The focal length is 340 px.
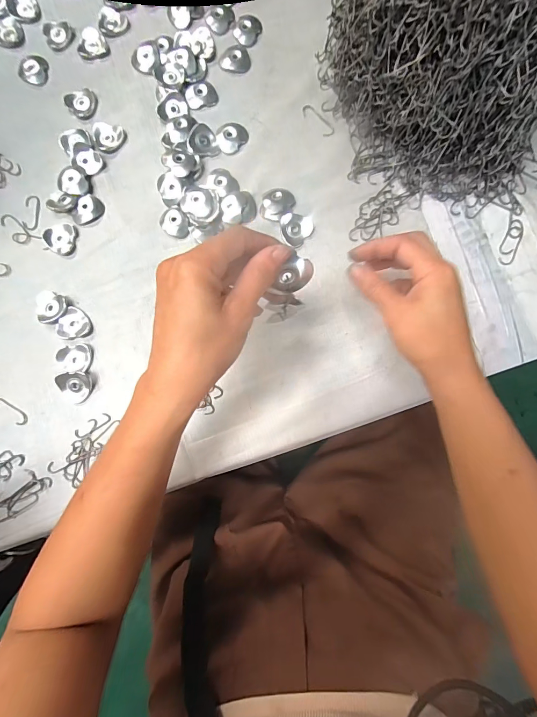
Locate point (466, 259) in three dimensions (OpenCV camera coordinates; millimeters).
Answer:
(219, -109, 379)

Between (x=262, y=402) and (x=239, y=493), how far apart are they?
0.551 feet

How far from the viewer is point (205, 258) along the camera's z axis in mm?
198

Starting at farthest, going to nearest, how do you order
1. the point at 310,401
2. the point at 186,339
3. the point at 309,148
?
the point at 309,148
the point at 310,401
the point at 186,339

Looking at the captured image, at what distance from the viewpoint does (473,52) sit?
1.013 ft

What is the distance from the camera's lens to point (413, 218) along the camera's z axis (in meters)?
0.387

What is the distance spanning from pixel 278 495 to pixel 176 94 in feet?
1.707

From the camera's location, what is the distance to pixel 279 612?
343 millimetres

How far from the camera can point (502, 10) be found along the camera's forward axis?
28.9 cm

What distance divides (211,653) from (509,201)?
560 millimetres

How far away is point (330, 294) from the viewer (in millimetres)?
379

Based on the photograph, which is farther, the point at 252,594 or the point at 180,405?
the point at 252,594

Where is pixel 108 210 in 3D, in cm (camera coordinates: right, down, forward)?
(-18.3, -16.9, 39.4)

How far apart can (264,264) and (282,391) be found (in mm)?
177

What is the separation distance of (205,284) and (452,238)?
1.042 ft

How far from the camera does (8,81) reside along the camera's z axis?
1.369ft

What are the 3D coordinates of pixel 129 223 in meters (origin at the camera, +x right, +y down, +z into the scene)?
(-0.158, -0.153, 0.390)

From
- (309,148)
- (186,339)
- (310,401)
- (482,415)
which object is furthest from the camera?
(309,148)

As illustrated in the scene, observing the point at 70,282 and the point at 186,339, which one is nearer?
the point at 186,339

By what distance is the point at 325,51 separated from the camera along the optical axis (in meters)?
0.396

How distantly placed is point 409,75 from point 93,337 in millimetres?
418

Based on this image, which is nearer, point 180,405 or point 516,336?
point 180,405

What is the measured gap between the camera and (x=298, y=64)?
1.337 ft
